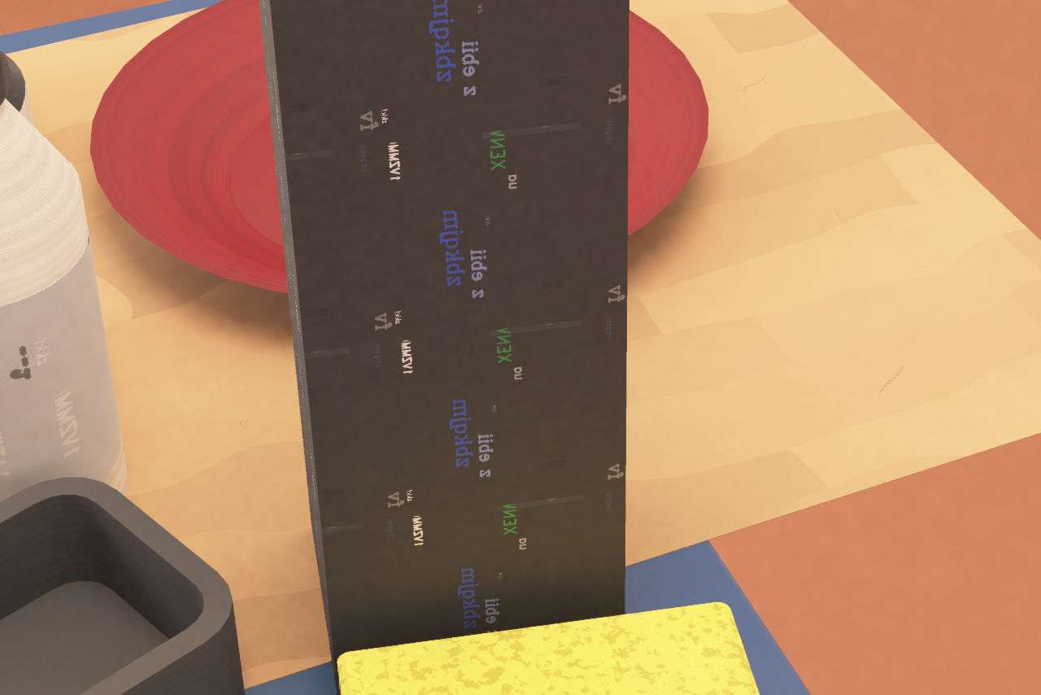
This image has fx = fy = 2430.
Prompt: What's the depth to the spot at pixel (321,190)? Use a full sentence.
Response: The distance between the lens and the spot at pixel (321,190) is 0.523 meters.

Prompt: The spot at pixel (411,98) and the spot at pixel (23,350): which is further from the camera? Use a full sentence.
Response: Between the spot at pixel (411,98) and the spot at pixel (23,350), the more distant from the lens is the spot at pixel (23,350).

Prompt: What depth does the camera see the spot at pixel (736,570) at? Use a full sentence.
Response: The camera is separated from the spot at pixel (736,570) by 1.907 meters.

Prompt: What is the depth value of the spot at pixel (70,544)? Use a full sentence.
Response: Relative to the camera, the spot at pixel (70,544) sits at a depth of 0.646 meters.

